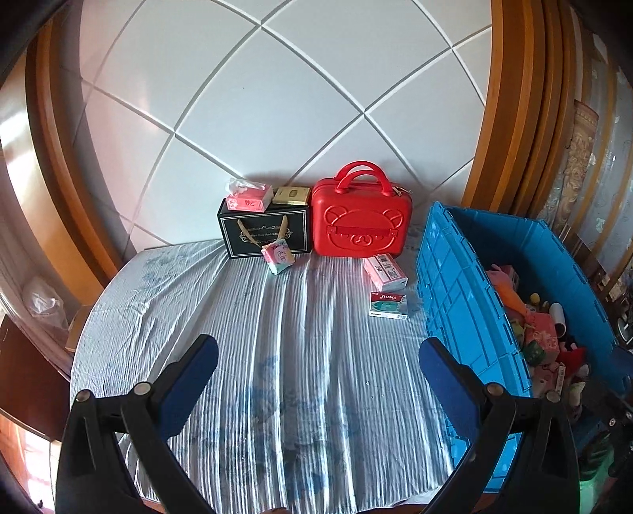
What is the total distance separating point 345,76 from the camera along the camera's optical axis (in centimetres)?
54.4

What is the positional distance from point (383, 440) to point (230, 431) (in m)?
0.331

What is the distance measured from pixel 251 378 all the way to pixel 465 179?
1034 mm

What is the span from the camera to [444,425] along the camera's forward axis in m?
0.413

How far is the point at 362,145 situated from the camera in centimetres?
71.1

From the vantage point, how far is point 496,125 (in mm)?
542

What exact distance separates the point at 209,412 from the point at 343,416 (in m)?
0.302

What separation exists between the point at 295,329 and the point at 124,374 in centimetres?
52.7

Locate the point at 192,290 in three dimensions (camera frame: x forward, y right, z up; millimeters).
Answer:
(707, -395, -72)

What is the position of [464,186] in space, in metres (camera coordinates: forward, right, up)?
(0.842, 0.624, 0.339)

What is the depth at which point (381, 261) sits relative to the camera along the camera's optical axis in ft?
2.352

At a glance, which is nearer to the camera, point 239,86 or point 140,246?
point 239,86

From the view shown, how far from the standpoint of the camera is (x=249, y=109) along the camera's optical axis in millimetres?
589

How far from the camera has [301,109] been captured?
2.005 feet

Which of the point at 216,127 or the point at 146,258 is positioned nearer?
the point at 216,127

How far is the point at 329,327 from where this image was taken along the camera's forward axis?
62.0 centimetres

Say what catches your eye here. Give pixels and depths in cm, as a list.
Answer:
- pink-white box [385,271]: 69.0 cm
- red bear case [360,223]: 68.1 cm
- black gift box [263,231]: 74.2 cm
- gold box [290,194]: 73.1 cm
- pink tissue pack [249,197]: 64.6 cm
- small pastel pack [278,256]: 72.9 cm

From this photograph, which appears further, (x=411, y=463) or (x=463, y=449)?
(x=411, y=463)
